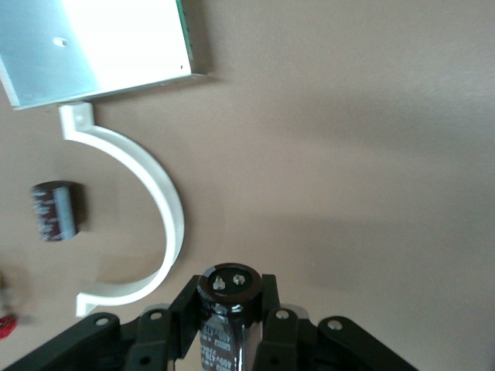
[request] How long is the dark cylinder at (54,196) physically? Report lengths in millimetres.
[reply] about 51 mm
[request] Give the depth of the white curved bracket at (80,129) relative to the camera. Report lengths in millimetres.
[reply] about 226 mm
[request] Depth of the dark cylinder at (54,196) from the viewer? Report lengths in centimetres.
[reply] about 24.2 cm
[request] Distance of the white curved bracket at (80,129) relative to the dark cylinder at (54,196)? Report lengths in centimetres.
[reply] about 6.2 cm
